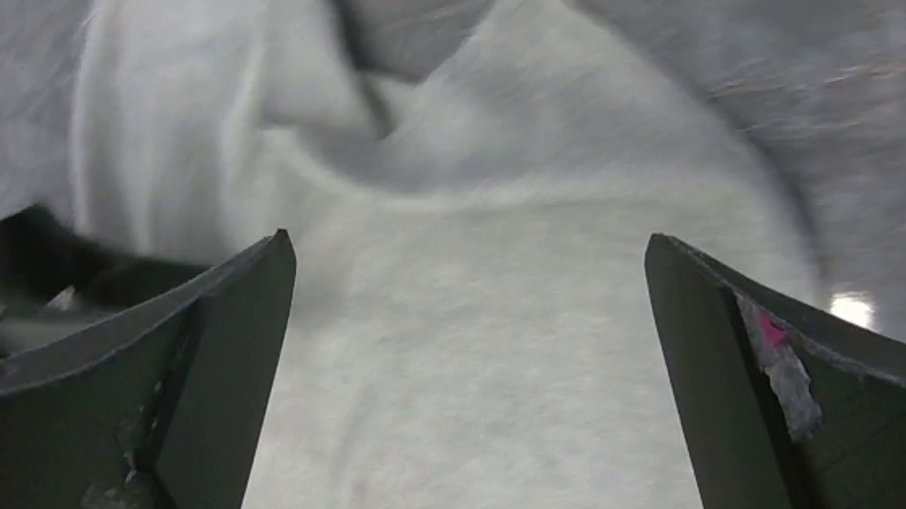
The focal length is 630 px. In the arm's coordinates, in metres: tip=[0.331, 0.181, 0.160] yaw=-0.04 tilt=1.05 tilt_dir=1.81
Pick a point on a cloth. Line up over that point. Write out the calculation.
Cloth: pixel (471, 395)
Spot straight below the gripper: (617, 243)
Gap right in the image ≈ -0.073 m
Gap up in the image ≈ -0.073 m
Image right, in the arm's axes = (cos(yaw), sin(yaw)) = (cos(-0.04), sin(-0.04)) = (0.999, -0.040)
Image up, in the arm's axes = (-sin(yaw), cos(yaw)) = (0.040, 0.999)
Move = gap right × image right + gap up × image up = -0.073 × (0.999, -0.040) + (-0.073) × (0.040, 0.999) = (-0.076, -0.070) m
Target = tip + move = (0.331, 0.181) + (-0.076, -0.070) = (0.255, 0.111) m
Distance to move = √((-0.076)² + (-0.070)²) = 0.103 m
Lined up to begin with (within 0.02 m)? 0.103 ≥ 0.02, so no
